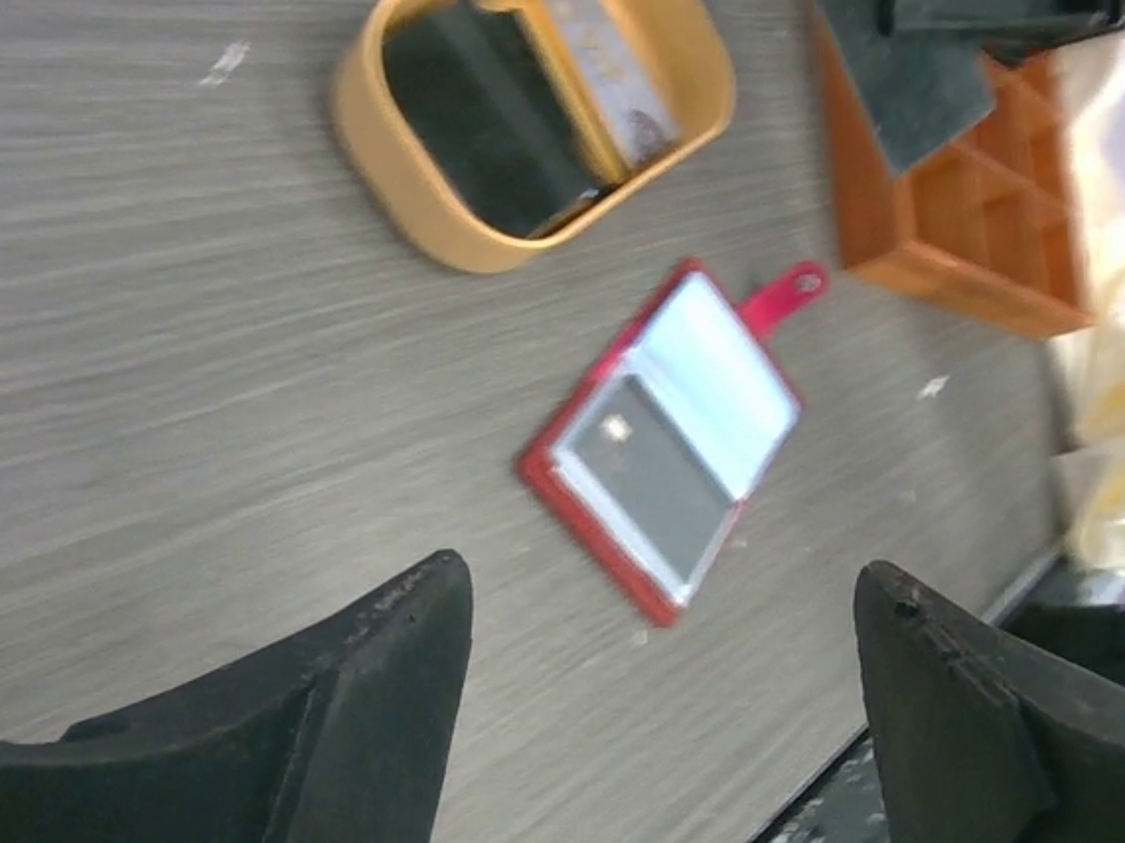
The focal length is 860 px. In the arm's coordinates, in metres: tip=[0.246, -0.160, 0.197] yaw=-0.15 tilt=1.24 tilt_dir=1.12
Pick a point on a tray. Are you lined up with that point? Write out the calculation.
Tray: at (370, 143)
Spot straight below the gripper: (307, 620)
Gap right in the image ≈ -0.004 m
Gap up in the image ≈ 0.165 m
Image right, in the arm's axes = (cos(yaw), sin(yaw)) = (cos(-0.15), sin(-0.15)) = (0.989, -0.149)
Image up, in the arm's axes = (-sin(yaw), cos(yaw)) = (0.149, 0.989)
Move = gap right * image right + gap up * image up = -0.004 * (0.989, -0.149) + 0.165 * (0.149, 0.989) = (0.021, 0.164) m
New position = tip + move = (0.246, -0.160) + (0.021, 0.164) = (0.267, 0.004) m
Distance to move = sqrt(0.021^2 + 0.164^2) = 0.165 m
Lined up (within 0.02 m)? 0.165 >= 0.02, so no
